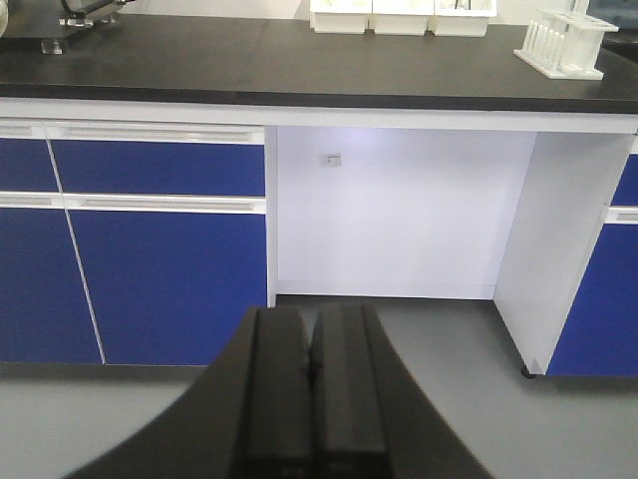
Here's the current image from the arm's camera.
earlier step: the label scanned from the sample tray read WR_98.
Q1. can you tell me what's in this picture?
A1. a lab-style bench with a dark countertop, blue cabinets and an open knee space, with white bins and a white rack on top and a dark gripper in the foreground.

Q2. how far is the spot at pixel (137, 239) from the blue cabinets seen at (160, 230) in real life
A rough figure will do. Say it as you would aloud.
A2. Fifty-six millimetres.

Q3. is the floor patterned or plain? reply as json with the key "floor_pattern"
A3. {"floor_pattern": "plain"}

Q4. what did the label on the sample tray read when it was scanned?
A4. the sample tray's label read WR_98.

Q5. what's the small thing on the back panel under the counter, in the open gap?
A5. a wall outlet

